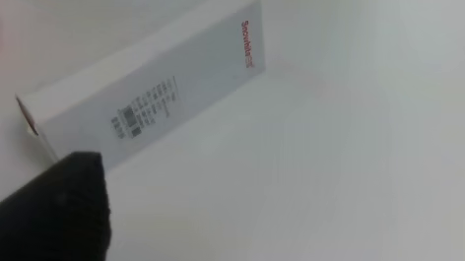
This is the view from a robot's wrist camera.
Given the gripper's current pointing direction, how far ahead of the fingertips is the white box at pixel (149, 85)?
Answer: 230 mm.
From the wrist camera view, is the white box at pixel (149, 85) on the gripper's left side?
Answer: Yes
